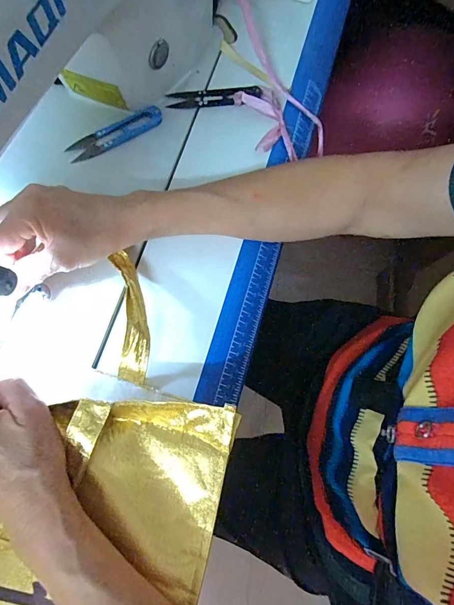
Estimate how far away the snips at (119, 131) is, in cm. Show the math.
Edges: (65, 152), (158, 107)
Actual size across the line of sight ≈ 10.5 cm
Size in the image = sqrt((158 - 65)^2 + (152 - 107)^2) = 103 px
Focal length ≈ 350 px
Depth = focal length * actual size / size in the image = 350 * 10.5 / 103 = 35.7 cm
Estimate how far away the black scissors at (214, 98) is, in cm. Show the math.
Edges: (167, 103), (264, 94)
Actual size across the line of sight ≈ 10.4 cm
Size in the image = sqrt((264 - 167)^2 + (103 - 94)^2) = 97 px
Depth = focal length * actual size / size in the image = 350 * 10.4 / 97 = 37.5 cm
